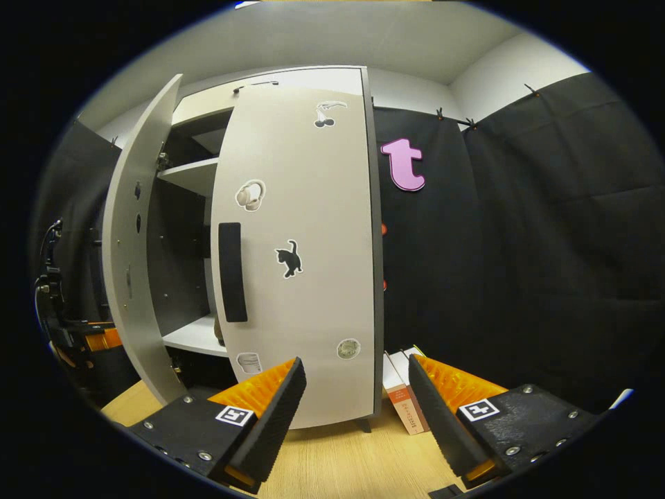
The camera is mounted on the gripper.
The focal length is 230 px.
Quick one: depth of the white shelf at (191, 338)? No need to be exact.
431 mm.
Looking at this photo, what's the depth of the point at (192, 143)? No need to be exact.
527 mm.
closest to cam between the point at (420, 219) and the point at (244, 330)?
The point at (244, 330).
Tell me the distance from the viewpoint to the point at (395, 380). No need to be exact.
375 mm.
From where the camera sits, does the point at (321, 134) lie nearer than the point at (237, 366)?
No.
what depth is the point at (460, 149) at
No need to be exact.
897 mm.
